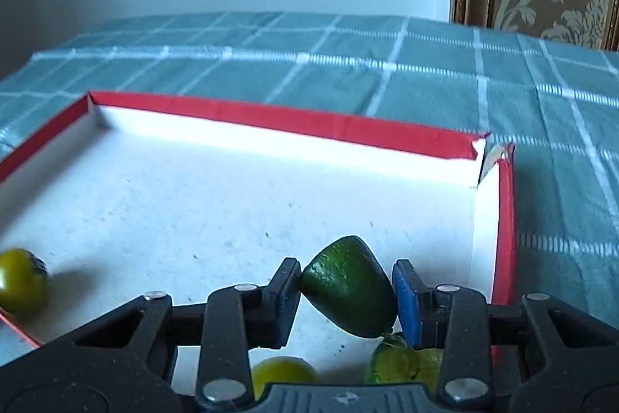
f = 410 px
Width of the dark green fruit near [345, 284] greater than 4.2 cm? (Y/N)

N

